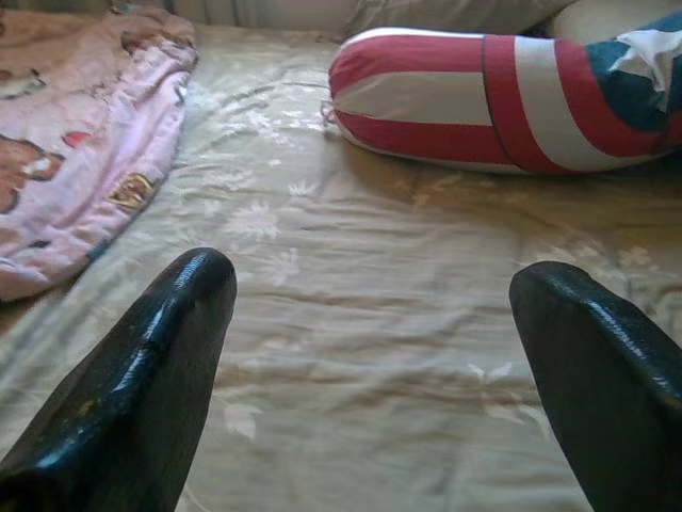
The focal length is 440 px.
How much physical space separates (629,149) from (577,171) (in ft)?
0.25

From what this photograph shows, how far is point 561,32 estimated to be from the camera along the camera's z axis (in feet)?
3.30

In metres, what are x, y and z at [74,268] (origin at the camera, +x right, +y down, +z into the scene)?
(-0.318, 0.017, 0.508)

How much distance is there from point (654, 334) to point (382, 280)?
472 mm

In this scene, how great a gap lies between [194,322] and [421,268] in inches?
19.67

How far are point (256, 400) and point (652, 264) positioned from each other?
21.89 inches

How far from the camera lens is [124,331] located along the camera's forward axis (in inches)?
2.67

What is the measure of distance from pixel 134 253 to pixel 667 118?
0.77 m

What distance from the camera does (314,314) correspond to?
49.1 cm

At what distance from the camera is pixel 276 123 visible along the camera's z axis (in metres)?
0.84

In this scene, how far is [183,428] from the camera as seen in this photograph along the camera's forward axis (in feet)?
0.24

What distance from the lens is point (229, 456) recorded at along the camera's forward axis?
1.204 feet

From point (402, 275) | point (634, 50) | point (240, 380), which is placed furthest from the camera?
point (634, 50)

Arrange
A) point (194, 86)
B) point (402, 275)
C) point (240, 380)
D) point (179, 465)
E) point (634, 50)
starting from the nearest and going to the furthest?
point (179, 465)
point (240, 380)
point (402, 275)
point (634, 50)
point (194, 86)

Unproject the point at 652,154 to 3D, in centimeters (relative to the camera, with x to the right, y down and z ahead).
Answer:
(48.3, -15.5, 65.5)

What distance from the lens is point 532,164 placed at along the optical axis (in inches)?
26.56

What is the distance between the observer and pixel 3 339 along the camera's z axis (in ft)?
1.44

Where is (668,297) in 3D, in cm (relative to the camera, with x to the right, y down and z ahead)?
(42.1, 5.5, 54.2)

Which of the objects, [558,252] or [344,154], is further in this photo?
[344,154]

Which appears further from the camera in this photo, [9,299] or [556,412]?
[9,299]

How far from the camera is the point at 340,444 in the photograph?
0.38m

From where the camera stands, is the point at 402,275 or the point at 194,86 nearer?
the point at 402,275

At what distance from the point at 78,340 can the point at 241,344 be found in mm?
169
